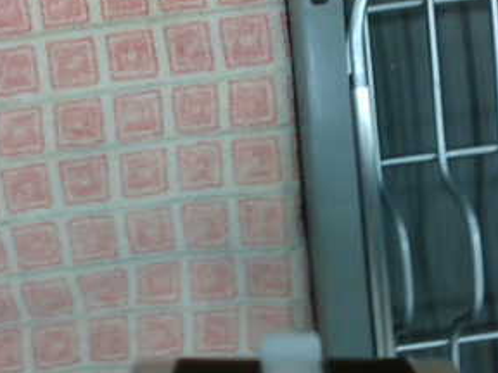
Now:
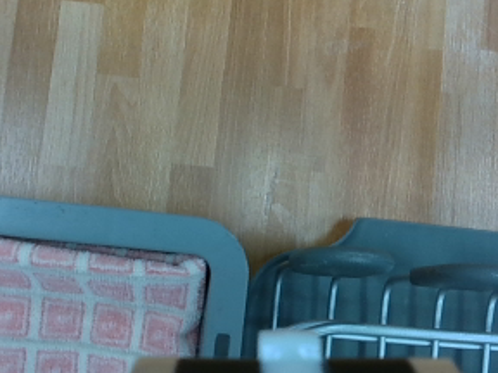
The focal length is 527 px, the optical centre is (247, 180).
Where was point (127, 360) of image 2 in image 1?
[207, 22]
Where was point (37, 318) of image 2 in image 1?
[94, 0]
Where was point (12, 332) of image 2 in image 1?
[72, 21]
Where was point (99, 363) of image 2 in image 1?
[177, 35]
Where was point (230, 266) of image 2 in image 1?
out of view
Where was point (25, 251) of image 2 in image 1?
out of view
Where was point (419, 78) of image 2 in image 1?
out of view
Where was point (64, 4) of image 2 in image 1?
out of view
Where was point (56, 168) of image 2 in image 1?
out of view
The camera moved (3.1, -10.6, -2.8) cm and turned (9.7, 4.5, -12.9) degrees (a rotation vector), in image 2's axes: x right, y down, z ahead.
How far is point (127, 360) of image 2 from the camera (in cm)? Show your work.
In image 1: (207, 22)
Lens distortion: small
Corrected for the turn = (207, 22) rotated by (-9.7, -4.5, 12.9) degrees = (193, 105)
Parallax in y = 105 - 360 = -255 px
Pixels from centre = 105 - 180 = -75 px
Depth = (focal length × move down - pixels from centre × move ahead) / parallax = (527 × (-10.6) - (-75) × (-2.8)) / (-255) = (-5586.2 - 210) / (-255) = -5796.2 / (-255) = 22.7 cm
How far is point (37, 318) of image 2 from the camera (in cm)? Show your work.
In image 1: (94, 0)
Lens distortion: small
Corrected for the turn = (94, 0) rotated by (-9.7, -4.5, 12.9) degrees = (90, 59)
Parallax in y = 59 - 318 = -259 px
Pixels from centre = 59 - 180 = -121 px
Depth = (focal length × move down - pixels from centre × move ahead) / parallax = (527 × (-10.6) - (-121) × (-2.8)) / (-259) = (-5586.2 - 338.8) / (-259) = -5925 / (-259) = 22.9 cm
